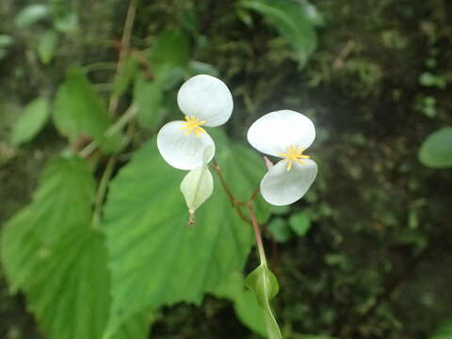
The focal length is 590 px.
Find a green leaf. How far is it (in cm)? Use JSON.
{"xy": [83, 112], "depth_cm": 29.1}
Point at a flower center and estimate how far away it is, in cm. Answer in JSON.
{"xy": [294, 155], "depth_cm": 16.0}
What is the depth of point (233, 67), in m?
0.283
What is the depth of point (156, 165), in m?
0.230
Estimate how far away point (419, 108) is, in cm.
25.5
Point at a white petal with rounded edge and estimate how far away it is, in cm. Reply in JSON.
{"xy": [281, 132], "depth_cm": 16.2}
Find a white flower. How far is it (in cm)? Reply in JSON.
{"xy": [287, 148], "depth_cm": 16.2}
